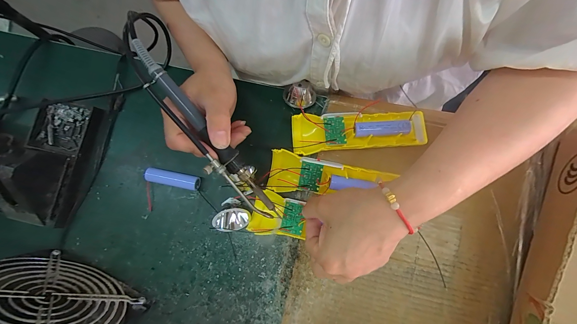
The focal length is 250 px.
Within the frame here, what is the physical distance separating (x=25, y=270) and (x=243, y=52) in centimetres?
29.7

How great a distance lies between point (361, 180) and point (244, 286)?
0.620 feet

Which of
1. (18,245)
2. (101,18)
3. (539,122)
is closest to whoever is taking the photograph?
(539,122)

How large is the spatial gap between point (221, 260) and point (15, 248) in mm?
224

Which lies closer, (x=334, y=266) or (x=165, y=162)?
(x=334, y=266)

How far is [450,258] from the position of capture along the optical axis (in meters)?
0.290

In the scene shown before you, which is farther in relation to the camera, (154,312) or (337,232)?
(154,312)

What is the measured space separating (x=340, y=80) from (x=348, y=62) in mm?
35

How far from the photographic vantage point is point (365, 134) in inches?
11.32

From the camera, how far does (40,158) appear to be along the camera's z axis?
0.853ft

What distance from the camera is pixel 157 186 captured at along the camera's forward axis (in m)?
0.311

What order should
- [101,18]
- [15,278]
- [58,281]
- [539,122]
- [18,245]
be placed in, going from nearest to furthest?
[539,122]
[15,278]
[58,281]
[18,245]
[101,18]

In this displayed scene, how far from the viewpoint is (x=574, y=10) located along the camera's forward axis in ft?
0.531

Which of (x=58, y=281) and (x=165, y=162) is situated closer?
(x=58, y=281)

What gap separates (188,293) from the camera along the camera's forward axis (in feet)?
0.955

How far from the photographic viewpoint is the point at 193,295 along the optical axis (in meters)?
0.291

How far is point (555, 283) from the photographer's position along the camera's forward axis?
21.5 cm

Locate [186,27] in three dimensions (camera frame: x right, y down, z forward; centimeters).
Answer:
(-11.9, -15.6, 28.5)

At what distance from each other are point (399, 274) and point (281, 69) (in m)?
0.273

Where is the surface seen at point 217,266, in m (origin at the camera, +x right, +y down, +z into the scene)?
(-0.086, 0.128, 0.298)

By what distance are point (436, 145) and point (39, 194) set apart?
1.327 feet

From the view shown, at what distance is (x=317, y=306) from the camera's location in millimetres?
284

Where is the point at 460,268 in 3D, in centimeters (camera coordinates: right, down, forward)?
(20.2, 12.5, 28.8)
